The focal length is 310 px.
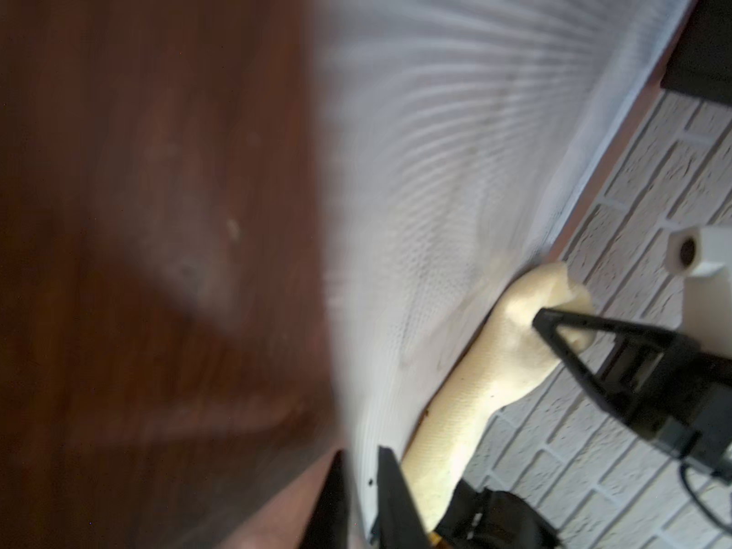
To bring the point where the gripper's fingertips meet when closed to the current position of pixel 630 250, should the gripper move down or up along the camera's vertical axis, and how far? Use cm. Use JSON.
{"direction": "up", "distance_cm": 8.9}

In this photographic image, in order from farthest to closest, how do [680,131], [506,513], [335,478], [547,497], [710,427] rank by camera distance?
[547,497] → [680,131] → [506,513] → [710,427] → [335,478]

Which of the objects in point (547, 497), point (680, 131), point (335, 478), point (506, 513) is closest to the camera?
point (335, 478)

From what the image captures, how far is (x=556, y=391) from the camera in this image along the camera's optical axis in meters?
0.563

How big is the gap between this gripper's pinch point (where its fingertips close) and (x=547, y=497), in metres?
0.692

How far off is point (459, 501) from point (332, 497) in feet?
1.197

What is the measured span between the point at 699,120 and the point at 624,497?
574 millimetres

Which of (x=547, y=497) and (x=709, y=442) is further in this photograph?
(x=547, y=497)

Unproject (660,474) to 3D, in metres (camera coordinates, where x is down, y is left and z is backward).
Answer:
(0.300, -0.473, -0.484)

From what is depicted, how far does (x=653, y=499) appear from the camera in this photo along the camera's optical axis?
49.0 cm

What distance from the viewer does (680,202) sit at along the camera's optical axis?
0.470m

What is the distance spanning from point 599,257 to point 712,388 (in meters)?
0.417

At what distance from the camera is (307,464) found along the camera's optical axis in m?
0.089

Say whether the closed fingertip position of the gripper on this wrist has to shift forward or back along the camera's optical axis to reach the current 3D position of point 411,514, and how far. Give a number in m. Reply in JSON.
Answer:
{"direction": "back", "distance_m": 0.029}

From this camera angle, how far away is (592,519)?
0.540 metres

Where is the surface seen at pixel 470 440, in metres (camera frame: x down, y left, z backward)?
(0.107, -0.072, -0.209)

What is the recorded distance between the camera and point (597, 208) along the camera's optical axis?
527 mm

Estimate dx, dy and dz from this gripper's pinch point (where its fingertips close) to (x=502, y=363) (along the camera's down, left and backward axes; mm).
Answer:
(8, -96, -122)

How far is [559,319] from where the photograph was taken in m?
0.220

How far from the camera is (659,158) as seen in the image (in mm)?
482

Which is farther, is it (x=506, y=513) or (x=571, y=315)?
(x=506, y=513)

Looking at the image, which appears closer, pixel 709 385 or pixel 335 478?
pixel 335 478

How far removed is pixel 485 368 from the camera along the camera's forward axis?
21.5 centimetres

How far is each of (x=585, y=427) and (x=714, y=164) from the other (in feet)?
1.421

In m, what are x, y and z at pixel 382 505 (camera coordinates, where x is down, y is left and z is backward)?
(0.050, -0.004, -0.070)

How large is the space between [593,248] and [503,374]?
0.449 metres
